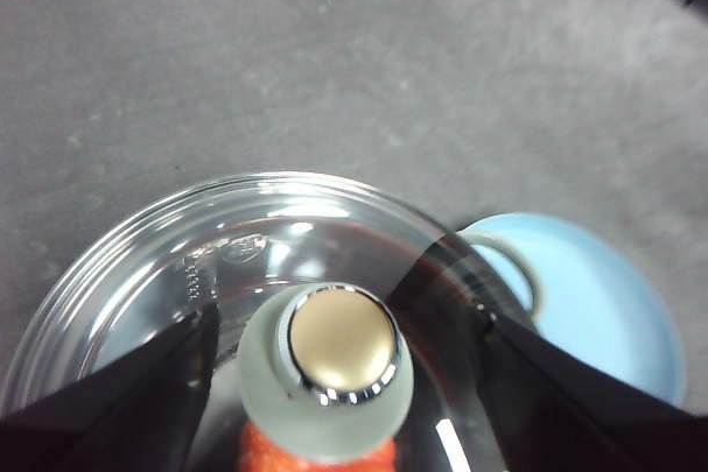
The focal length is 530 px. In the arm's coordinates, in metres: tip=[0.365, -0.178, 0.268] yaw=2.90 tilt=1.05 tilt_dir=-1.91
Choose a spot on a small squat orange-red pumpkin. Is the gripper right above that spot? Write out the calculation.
Small squat orange-red pumpkin: pixel (268, 467)
Where the gripper would land: (312, 408)
Offset right in the picture ≈ -0.012 m
Offset up in the picture ≈ -0.005 m
Picture right, in the arm's axes = (cos(yaw), sin(yaw)) = (cos(2.90), sin(2.90)) = (-0.971, 0.239)
Picture up, in the arm's axes = (-sin(yaw), cos(yaw)) = (-0.239, -0.971)
Move = offset right · picture right + offset up · picture up = -0.012 · (-0.971, 0.239) + (-0.005) · (-0.239, -0.971) = (0.013, 0.002) m
New position = tip + move = (0.365, -0.178) + (0.013, 0.002) = (0.378, -0.176) m
Distance to move = √(0.013² + 0.002²) = 0.013 m
Lined up (within 0.02 m)? 0.013 < 0.02, so yes
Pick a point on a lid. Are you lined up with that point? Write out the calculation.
Lid: pixel (356, 291)
Where the gripper would land: (312, 408)
Offset right in the picture ≈ 0.014 m
Offset up in the picture ≈ 0.042 m
Picture right, in the arm's axes = (cos(yaw), sin(yaw)) = (cos(2.90), sin(2.90)) = (-0.971, 0.239)
Picture up, in the arm's axes = (-sin(yaw), cos(yaw)) = (-0.239, -0.971)
Move = offset right · picture right + offset up · picture up = 0.014 · (-0.971, 0.239) + 0.042 · (-0.239, -0.971) = (-0.024, -0.037) m
New position = tip + move = (0.365, -0.178) + (-0.024, -0.037) = (0.341, -0.215) m
Distance to move = √((-0.024)² + (-0.037)²) = 0.044 m
Lined up (within 0.02 m)? 0.044 ≥ 0.02, so no
